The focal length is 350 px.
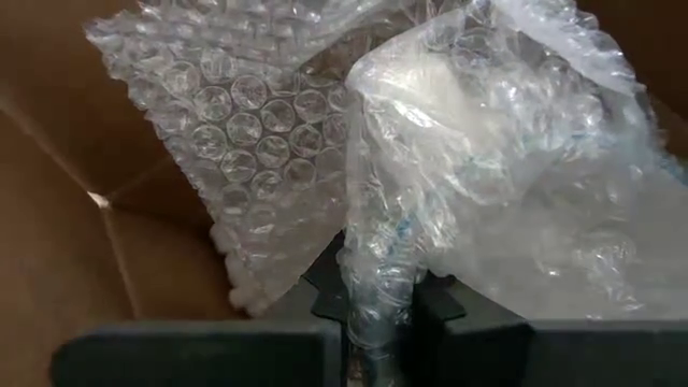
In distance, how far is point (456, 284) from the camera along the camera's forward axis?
72 millimetres

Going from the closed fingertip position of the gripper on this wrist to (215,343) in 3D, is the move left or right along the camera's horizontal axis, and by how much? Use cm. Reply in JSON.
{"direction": "left", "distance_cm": 2.3}

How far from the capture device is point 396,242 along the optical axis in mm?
78

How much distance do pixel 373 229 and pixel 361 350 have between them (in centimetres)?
2.6

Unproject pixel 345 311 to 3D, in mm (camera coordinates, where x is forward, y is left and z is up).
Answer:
(62, 0, -21)

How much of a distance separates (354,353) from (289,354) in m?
0.04

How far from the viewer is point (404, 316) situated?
72 millimetres

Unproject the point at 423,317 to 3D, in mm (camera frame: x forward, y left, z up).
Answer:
(64, -15, -23)

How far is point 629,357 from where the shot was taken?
0.114 feet

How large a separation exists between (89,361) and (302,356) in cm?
2.1

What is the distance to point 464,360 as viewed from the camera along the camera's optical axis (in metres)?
0.05

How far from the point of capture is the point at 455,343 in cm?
5.1

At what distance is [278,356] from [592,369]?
3.2 centimetres

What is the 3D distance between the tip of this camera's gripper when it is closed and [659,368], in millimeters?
77

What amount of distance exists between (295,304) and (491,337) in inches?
1.36

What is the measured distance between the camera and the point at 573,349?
0.03m

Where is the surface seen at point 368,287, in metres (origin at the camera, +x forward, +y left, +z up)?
(0.073, -0.005, -0.019)

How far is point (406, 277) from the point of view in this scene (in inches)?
2.91

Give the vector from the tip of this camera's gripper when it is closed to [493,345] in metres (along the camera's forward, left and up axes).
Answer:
(-0.068, -0.007, 0.001)

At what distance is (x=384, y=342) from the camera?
0.07 m
